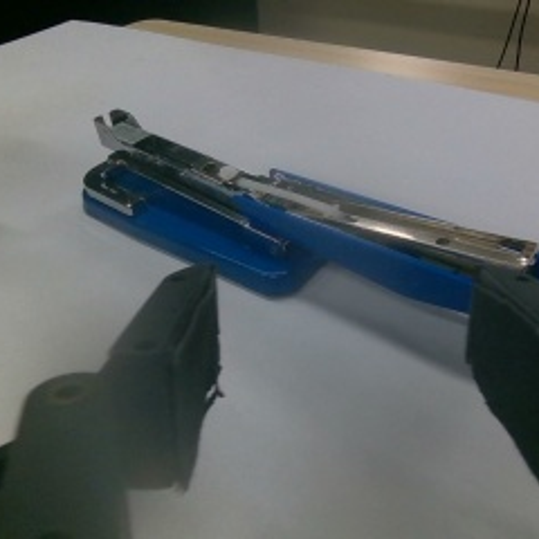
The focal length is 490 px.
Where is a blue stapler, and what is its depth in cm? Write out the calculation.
Position in the image: (270, 225)
Edge pixels: (294, 290), (327, 185)
Apparent span = sqrt((327 - 294)**2 + (290 - 185)**2) = 110 px
Real span ~ 4.2 cm
Depth = focal length * real span / apparent span = 490 * 4.2 / 110 = 18.7 cm
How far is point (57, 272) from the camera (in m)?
0.21
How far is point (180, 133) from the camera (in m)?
0.31
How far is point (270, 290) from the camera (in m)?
0.19
